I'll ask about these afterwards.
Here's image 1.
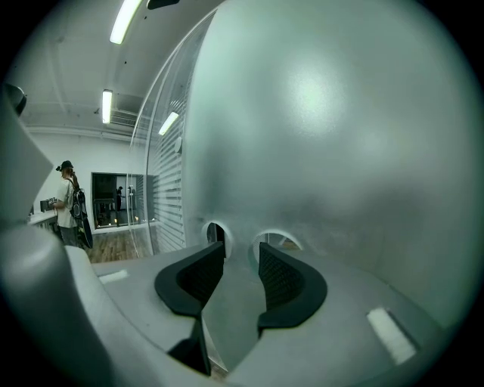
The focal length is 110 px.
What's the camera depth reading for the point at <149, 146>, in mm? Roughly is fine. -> 423
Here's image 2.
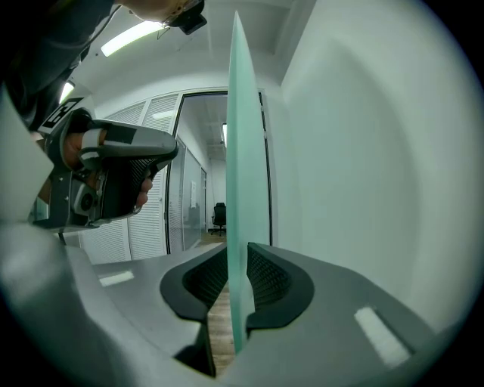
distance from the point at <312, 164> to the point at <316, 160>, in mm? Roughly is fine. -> 47
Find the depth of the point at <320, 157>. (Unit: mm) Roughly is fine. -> 575
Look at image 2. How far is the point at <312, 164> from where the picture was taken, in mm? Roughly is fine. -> 652
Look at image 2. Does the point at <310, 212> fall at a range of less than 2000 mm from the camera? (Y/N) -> Y
